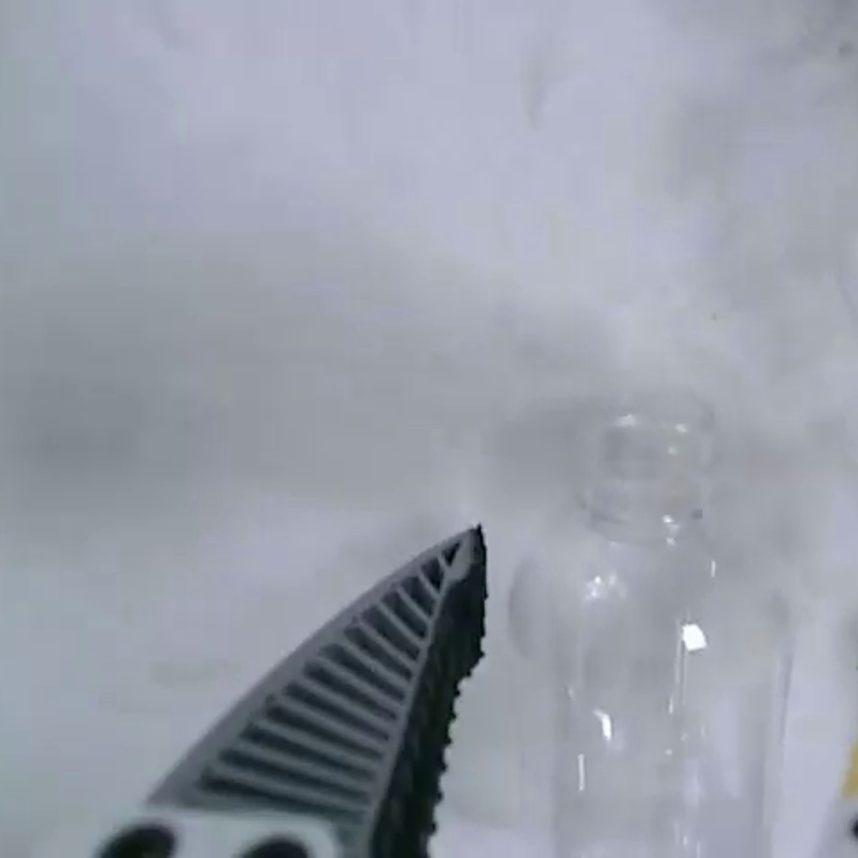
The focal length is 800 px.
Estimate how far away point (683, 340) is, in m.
0.122
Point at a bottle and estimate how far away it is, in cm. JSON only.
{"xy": [658, 647], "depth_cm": 14.8}
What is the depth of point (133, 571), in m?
0.141
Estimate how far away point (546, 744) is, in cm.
15.9
